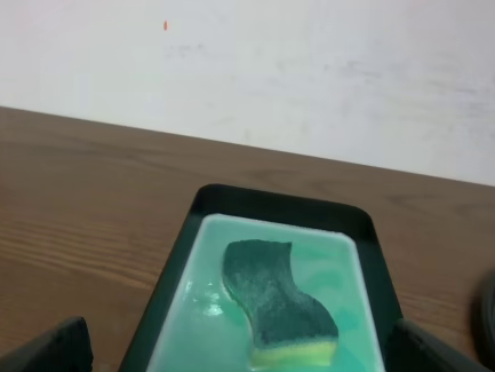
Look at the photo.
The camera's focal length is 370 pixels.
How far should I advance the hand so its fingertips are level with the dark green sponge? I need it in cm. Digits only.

13.2

